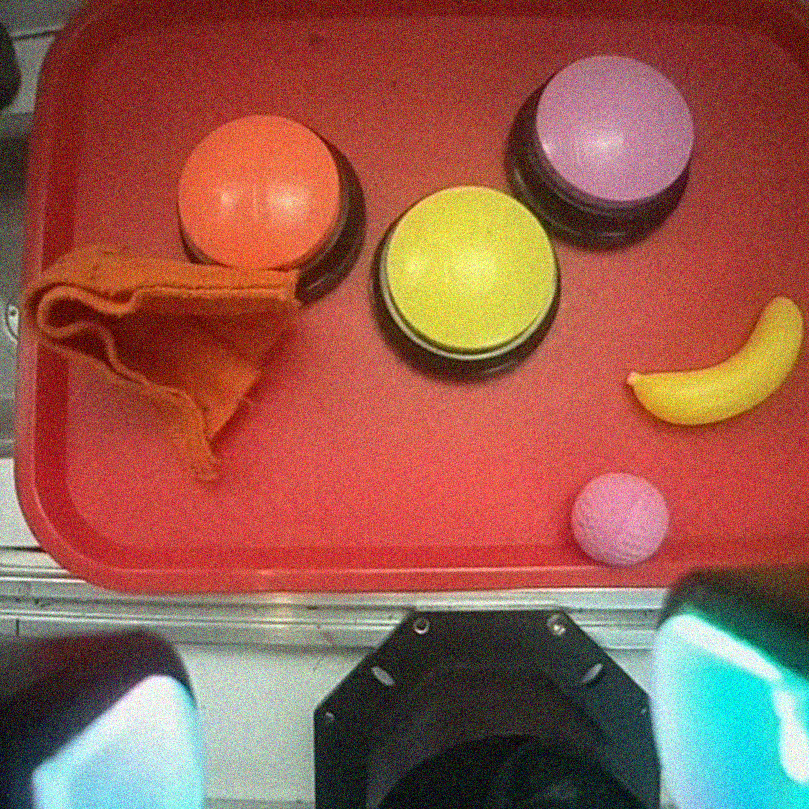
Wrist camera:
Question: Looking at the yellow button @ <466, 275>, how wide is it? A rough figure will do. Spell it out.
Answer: Three inches

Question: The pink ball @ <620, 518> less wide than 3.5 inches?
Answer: Yes

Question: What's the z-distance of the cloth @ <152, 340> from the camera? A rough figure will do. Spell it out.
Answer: Ten inches

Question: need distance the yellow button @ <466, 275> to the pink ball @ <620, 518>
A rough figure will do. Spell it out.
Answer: Five inches

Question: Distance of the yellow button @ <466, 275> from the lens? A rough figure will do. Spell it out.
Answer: Ten inches

